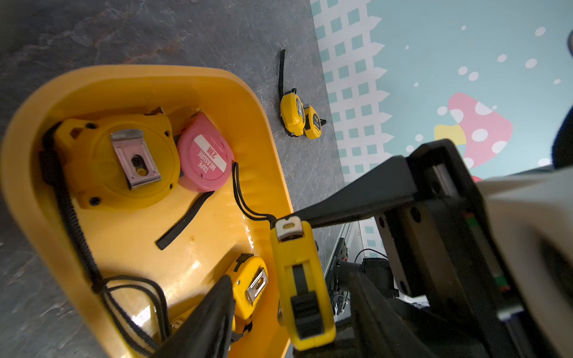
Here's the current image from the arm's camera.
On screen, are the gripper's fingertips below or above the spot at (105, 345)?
above

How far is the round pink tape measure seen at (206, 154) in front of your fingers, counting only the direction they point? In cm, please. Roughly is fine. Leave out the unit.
11

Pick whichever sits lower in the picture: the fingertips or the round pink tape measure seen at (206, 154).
the fingertips

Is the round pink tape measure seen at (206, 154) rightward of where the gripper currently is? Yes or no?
no

